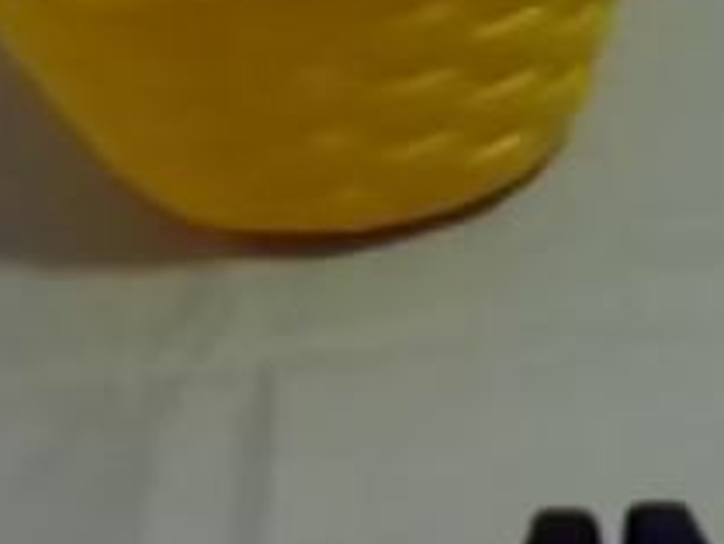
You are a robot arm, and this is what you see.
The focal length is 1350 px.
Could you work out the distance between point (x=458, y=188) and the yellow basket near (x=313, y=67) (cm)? ~6.8 centimetres
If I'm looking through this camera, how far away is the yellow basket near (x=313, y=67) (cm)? ~32.1 centimetres
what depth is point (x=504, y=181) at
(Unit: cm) ~37.6 centimetres
